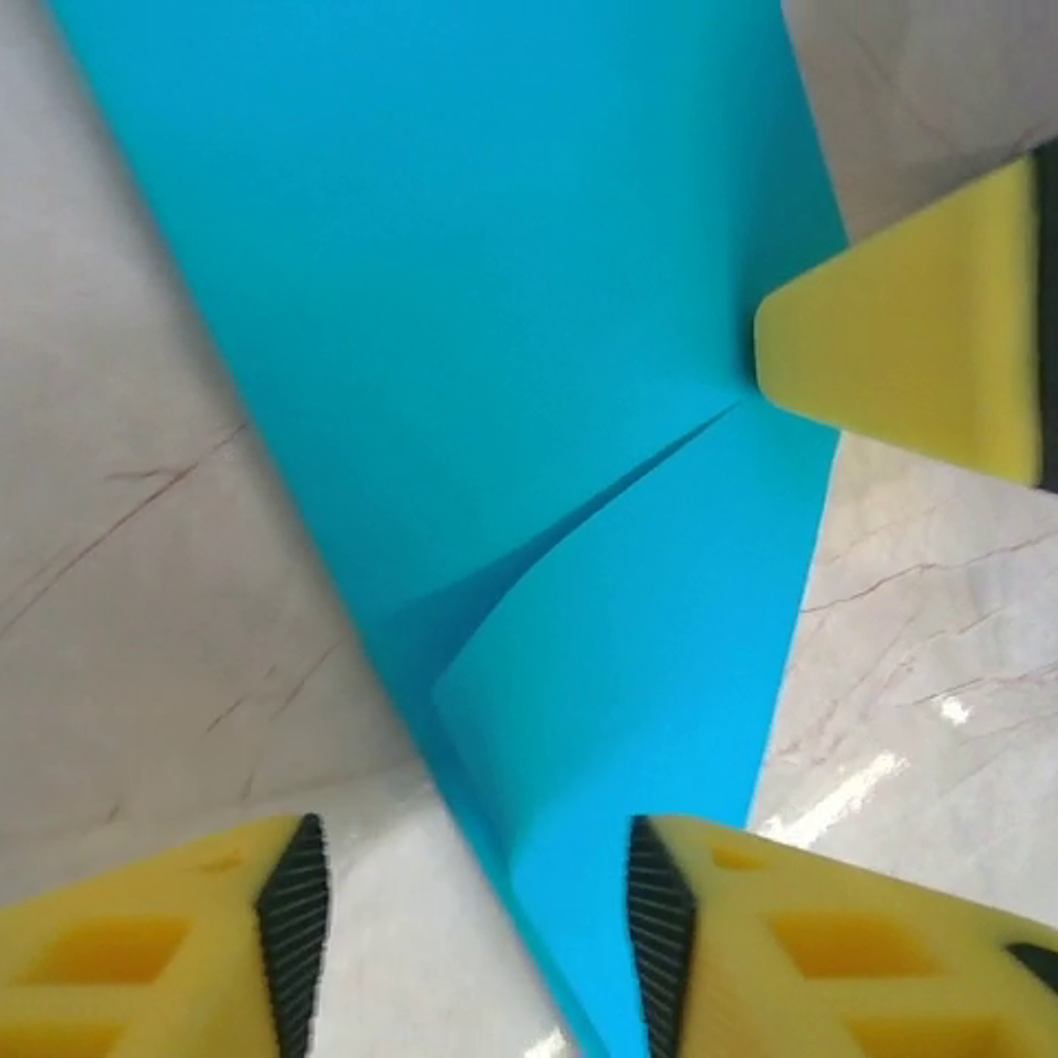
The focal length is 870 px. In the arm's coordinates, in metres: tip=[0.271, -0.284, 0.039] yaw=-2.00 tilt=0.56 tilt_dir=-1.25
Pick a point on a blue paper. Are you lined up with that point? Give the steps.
Blue paper: at (477, 236)
Where the gripper would land: (404, 790)
Gap right in the image ≈ 0.009 m
Gap up in the image ≈ 0.070 m
Image right, in the arm's axes = (cos(yaw), sin(yaw)) = (cos(-2.00), sin(-2.00)) = (-0.416, -0.909)
Image up, in the arm's axes = (-sin(yaw), cos(yaw)) = (0.909, -0.416)
Move = gap right · image right + gap up · image up = 0.009 · (-0.416, -0.909) + 0.070 · (0.909, -0.416) = (0.060, -0.037) m
New position = tip + move = (0.271, -0.284) + (0.060, -0.037) = (0.331, -0.321) m
Distance to move = √(0.060² + (-0.037)²) = 0.070 m
Lined up (within 0.02 m)? 0.070 ≥ 0.02, so no
